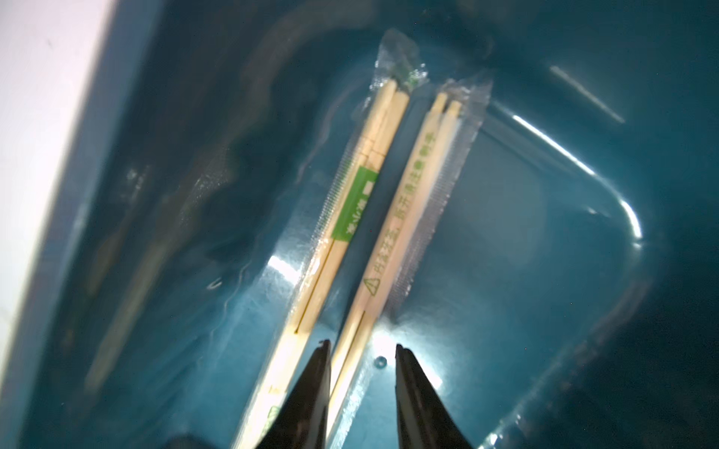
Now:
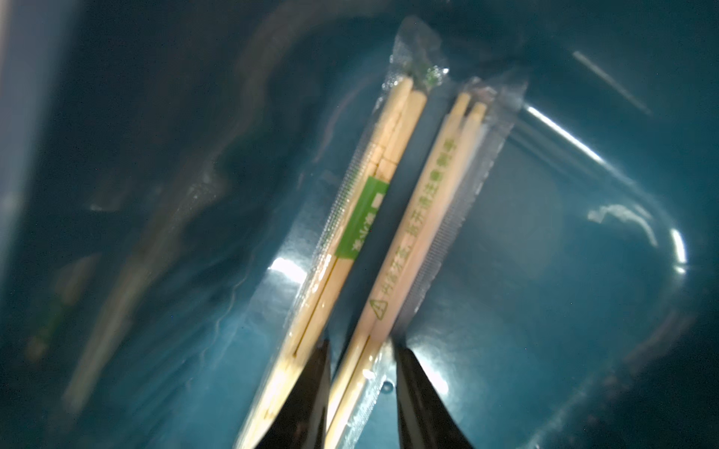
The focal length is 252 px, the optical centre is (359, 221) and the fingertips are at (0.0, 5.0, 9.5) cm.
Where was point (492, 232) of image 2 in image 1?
[473, 216]
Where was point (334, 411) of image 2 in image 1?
[333, 384]
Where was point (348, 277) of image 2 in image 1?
[344, 258]
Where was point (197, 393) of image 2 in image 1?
[207, 371]
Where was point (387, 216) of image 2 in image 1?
[377, 204]
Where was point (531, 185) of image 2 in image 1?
[506, 174]
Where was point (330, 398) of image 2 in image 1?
[330, 374]
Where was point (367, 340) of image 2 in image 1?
[363, 315]
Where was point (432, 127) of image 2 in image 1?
[415, 123]
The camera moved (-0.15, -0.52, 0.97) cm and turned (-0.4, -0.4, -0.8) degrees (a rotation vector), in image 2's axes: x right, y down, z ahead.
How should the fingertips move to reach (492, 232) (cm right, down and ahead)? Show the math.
Same point in image 1: (473, 216)
Lens distortion: small
Without the rotation = (473, 216) rotated by (0.4, 0.4, 0.8) degrees = (475, 216)
Shift in x = 475 − 492 = -17 px
Pixels from centre = 475 − 359 = 116 px
Depth = (focal length × move right − pixels from centre × move ahead) ÷ shift = (252 × (-0.15) − 116 × 0.97) ÷ (-17) = (-37.8 − 112.52) ÷ (-17) = -150.32 ÷ (-17) = 8.8 cm
Right of the camera = (x − centre x) × depth ÷ focal length = (492 − 359) × 8.8 ÷ 252 = 4.6 cm
Down from the camera = (y − centre y) × depth ÷ focal length = (232 − 221) × 8.8 ÷ 252 = 0.4 cm
From the fingertips = (right, down, depth) − fingertips = (4.6, 0.4, 8.8) − (0.0, 5.0, 9.5) = (4.6, -4.6, -0.7) cm
Between the fingers? no
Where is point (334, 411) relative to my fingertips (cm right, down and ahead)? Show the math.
Same point in image 1: (333, 384)
Lens distortion: small
Without the rotation = (333, 384) rotated by (0.4, 0.4, 0.8) degrees = (333, 381)
Shift in y = 381 − 411 = -30 px
Pixels from centre = 381 − 221 = 160 px
Depth = (focal length × move down − pixels from centre × move ahead) ÷ shift = (252 × (-0.52) − 160 × 0.97) ÷ (-30) = (-131.04 − 155.2) ÷ (-30) = -286.24 ÷ (-30) = 9.5 cm
Right of the camera ≈ -0.9 cm
Down from the camera ≈ 6.8 cm
From the fingertips = (right, down, depth) − fingertips = (-0.9, 6.8, 9.5) − (0.0, 5.0, 9.5) = (-0.9, 1.8, 0.0) cm
Between the fingers? maybe
